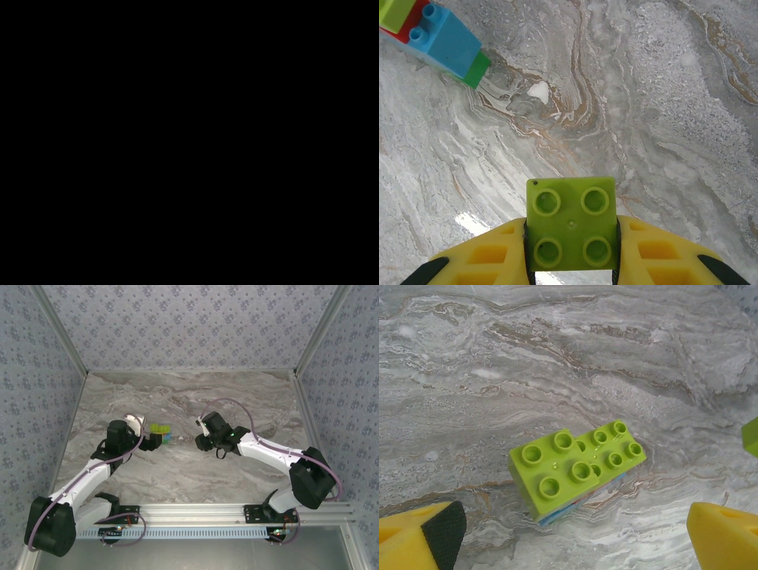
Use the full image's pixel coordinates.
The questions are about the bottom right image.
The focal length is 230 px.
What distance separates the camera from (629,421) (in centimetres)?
29.9

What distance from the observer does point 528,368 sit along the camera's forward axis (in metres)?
0.300

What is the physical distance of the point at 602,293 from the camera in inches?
17.75

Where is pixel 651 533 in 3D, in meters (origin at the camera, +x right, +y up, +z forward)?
(0.080, -0.105, 0.231)

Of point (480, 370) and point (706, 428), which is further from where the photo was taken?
point (706, 428)

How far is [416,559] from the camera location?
2.65 inches

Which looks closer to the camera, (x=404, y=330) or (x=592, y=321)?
(x=404, y=330)

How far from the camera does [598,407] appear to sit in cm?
29.7

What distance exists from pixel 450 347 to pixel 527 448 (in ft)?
0.816

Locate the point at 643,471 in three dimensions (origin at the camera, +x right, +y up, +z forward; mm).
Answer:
(82, -49, 266)

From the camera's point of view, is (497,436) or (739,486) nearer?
(497,436)

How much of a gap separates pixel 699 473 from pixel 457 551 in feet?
0.924

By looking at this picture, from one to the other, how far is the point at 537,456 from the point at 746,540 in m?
0.077

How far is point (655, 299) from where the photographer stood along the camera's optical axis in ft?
1.641

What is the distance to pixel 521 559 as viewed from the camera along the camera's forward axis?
191mm

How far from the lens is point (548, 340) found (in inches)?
13.31

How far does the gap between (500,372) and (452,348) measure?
2.62 inches
